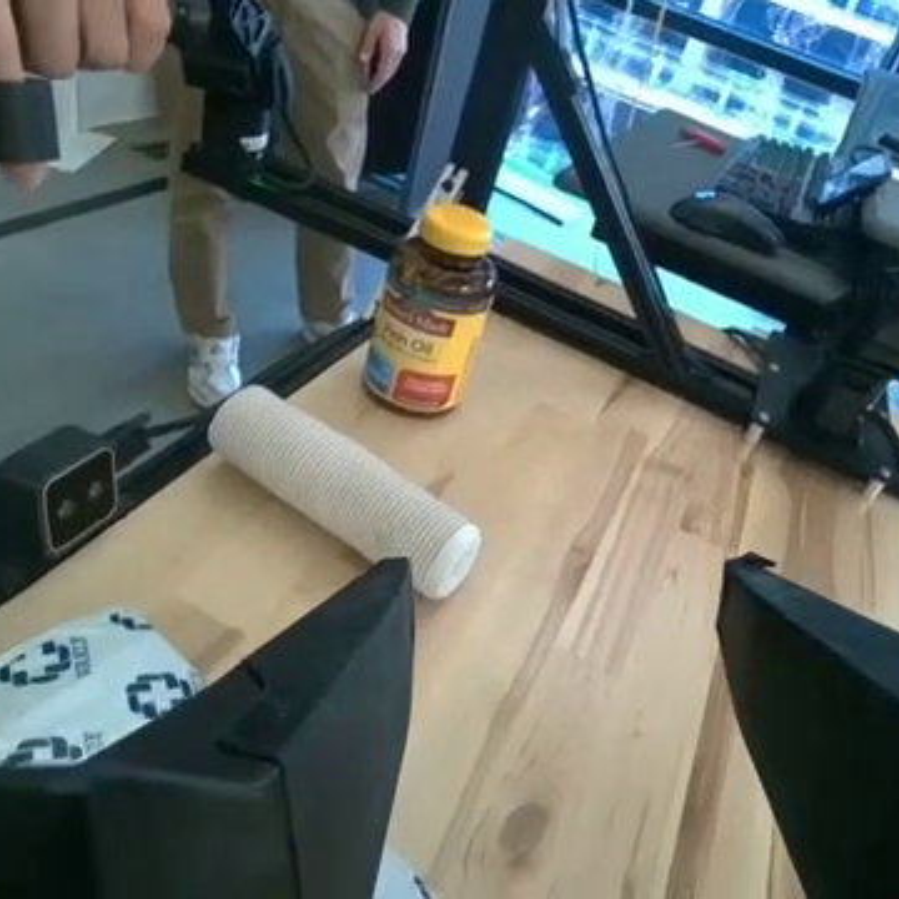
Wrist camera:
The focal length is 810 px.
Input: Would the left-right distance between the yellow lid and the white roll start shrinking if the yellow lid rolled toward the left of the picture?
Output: yes
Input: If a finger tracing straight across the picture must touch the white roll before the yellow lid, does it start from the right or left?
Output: left
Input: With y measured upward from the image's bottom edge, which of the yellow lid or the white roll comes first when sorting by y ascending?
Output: the white roll
